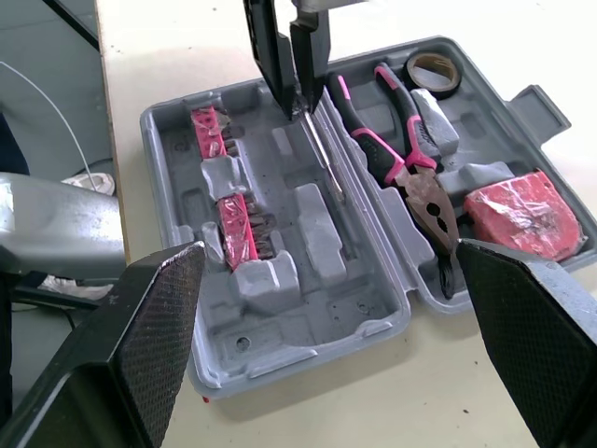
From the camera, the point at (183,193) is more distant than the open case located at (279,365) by 6 cm.
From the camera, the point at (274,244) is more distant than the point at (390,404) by 3 cm.
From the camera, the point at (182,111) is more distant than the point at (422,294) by 7 cm.
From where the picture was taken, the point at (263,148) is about 26 cm away.
